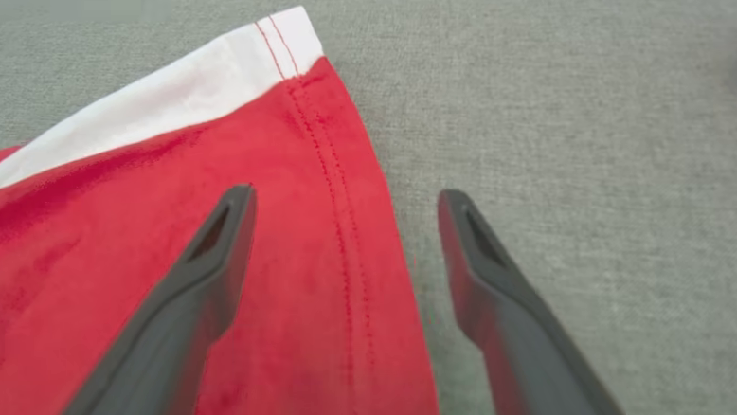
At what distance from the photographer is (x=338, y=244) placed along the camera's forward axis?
136 millimetres

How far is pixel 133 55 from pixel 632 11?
0.22 m

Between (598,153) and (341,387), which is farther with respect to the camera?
(598,153)

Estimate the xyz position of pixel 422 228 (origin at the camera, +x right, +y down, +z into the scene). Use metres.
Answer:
(0.016, 0.006, 0.143)

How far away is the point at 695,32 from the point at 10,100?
29.2 cm

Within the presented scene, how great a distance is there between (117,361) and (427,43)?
165 millimetres

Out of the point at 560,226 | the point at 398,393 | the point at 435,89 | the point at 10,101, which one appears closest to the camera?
the point at 398,393

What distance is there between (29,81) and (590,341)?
24.6cm

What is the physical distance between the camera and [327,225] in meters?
0.14

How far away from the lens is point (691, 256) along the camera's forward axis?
0.13 m

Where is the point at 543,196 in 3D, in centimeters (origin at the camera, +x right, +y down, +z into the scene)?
(5.4, -0.4, 14.5)

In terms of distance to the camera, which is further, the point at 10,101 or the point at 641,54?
the point at 10,101

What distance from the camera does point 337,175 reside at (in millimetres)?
146

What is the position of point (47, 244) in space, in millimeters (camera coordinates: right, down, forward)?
(-102, 12, 143)

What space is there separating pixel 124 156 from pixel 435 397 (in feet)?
0.41

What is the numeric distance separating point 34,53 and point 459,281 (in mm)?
241

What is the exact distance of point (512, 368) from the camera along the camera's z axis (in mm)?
72

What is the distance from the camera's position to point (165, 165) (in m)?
0.16

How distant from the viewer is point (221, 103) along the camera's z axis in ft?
0.54

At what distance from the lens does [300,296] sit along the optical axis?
0.429ft

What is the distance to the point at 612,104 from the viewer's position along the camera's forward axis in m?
0.16

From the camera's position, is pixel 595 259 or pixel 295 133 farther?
pixel 295 133

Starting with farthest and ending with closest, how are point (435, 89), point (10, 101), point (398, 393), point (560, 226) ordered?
point (10, 101)
point (435, 89)
point (560, 226)
point (398, 393)
